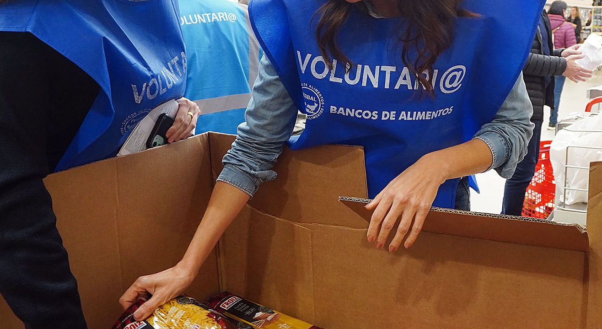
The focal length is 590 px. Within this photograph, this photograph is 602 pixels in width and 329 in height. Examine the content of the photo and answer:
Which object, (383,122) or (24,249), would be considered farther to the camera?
(383,122)

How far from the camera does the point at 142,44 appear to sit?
114 centimetres

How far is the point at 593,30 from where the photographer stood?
1244 centimetres

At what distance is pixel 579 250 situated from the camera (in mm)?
864

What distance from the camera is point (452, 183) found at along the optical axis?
1281 mm

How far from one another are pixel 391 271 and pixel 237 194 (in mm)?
331

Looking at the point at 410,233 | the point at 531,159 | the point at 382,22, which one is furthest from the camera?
the point at 531,159

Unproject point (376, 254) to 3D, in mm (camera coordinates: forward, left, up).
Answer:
(1087, -143, -168)

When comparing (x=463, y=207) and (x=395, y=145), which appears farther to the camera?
(x=463, y=207)

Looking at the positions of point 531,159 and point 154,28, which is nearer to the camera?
point 154,28

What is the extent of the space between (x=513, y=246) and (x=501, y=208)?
3.07 meters

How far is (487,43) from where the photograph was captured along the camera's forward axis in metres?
1.11

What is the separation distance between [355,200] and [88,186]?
47cm

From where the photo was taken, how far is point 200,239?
3.78 feet

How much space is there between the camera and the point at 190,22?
2.20 metres

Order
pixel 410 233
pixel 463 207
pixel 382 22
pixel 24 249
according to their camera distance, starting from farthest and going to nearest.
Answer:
pixel 463 207
pixel 382 22
pixel 410 233
pixel 24 249

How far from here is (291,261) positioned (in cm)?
123

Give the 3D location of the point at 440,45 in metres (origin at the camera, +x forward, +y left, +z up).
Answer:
(1.08, -0.26, 0.22)

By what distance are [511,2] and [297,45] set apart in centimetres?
43

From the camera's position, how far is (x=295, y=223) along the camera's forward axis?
119cm

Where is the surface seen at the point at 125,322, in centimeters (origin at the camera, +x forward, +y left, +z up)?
(109, 31, -28)

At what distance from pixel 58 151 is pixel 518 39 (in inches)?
33.6

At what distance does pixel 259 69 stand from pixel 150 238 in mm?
428
